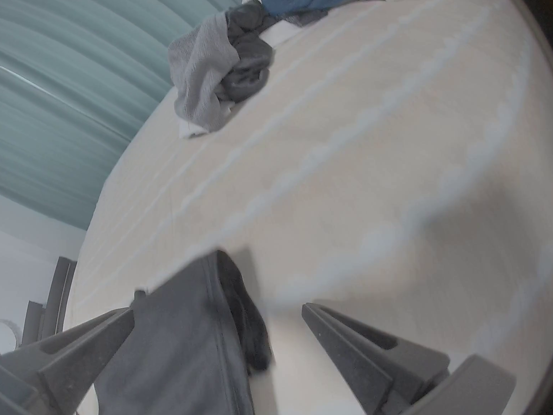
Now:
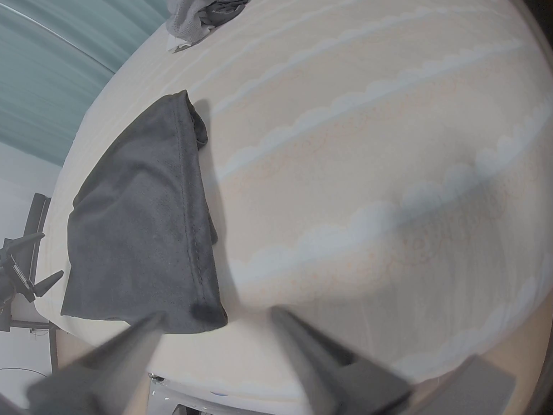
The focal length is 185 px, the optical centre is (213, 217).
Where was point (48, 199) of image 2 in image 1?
[73, 262]
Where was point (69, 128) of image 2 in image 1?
[89, 195]
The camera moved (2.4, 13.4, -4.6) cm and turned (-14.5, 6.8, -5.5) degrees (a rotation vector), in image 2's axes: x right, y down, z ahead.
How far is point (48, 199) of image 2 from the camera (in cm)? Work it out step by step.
Match in image 1: (73, 262)
Lens distortion: too large to triangulate
Depth by eye ≈ 184.8 cm
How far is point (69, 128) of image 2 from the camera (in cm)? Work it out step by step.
Match in image 1: (89, 195)
Lens distortion: too large to triangulate
Depth by eye ≈ 155.3 cm
